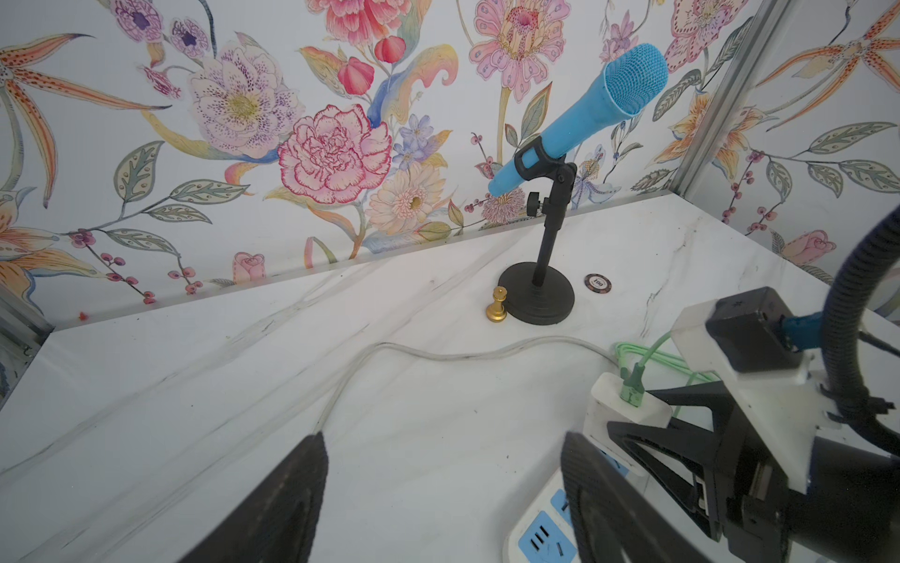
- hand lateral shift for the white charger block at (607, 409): Right 12.9cm.
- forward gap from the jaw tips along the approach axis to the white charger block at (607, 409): 11.6cm.
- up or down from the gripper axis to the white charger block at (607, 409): Down.
